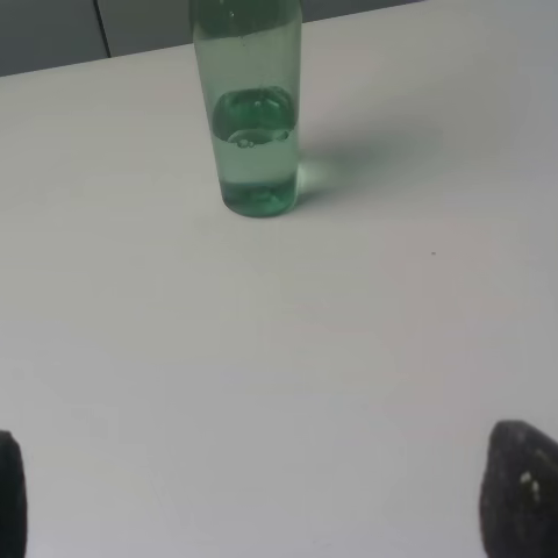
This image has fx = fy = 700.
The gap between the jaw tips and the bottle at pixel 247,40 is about 32.1 cm.
